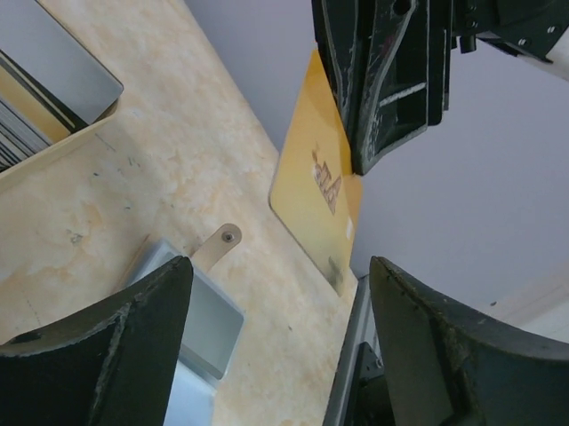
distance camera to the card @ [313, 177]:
131 mm.
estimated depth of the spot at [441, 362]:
83 mm.
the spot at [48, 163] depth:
247 mm.
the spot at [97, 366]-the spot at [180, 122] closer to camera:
The spot at [97, 366].
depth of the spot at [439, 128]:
648 mm.
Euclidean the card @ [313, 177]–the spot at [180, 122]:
339 mm.
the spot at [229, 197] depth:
447 mm.
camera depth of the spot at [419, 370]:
95 mm.
